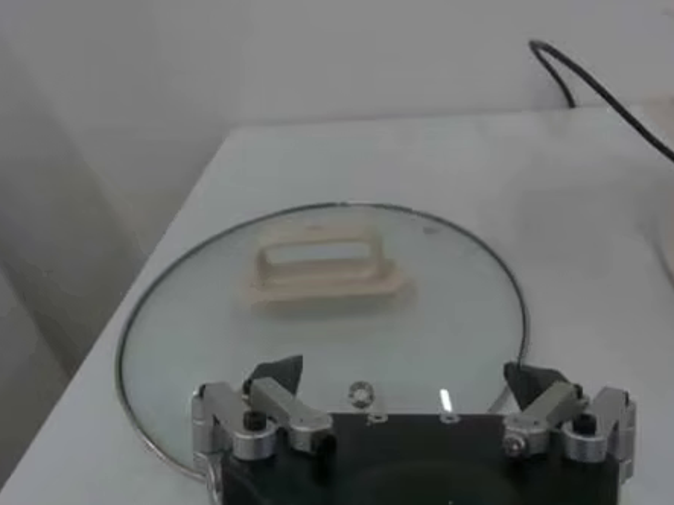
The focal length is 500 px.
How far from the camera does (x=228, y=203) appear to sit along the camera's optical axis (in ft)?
1.624

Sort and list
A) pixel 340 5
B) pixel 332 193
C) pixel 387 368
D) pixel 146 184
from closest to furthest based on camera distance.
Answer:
1. pixel 387 368
2. pixel 332 193
3. pixel 340 5
4. pixel 146 184

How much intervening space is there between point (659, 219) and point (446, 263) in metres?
0.198

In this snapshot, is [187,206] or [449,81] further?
[449,81]

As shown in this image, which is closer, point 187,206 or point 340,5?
point 187,206

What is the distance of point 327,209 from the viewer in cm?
45.7

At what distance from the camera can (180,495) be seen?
0.256m

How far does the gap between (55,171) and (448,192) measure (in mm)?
536

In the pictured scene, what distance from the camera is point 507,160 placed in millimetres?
518

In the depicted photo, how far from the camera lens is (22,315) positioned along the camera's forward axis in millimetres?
655

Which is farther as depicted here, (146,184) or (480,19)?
(146,184)

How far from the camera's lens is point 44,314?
855mm

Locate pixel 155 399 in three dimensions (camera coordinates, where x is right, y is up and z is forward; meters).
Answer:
(-0.105, -0.086, 0.303)

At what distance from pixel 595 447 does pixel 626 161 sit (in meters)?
0.443

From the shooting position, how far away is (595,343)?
12.02 inches

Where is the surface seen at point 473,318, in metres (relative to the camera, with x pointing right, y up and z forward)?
(0.091, -0.044, 0.328)

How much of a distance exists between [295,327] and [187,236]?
16.7 cm

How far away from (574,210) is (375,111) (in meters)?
0.302

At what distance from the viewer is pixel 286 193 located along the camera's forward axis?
1.634ft

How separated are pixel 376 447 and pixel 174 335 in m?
0.228

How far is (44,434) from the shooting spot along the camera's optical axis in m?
0.297

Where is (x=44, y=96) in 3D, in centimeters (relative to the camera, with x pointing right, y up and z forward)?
(-35.7, 19.1, 63.9)

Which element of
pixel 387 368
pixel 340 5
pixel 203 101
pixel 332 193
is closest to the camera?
pixel 387 368
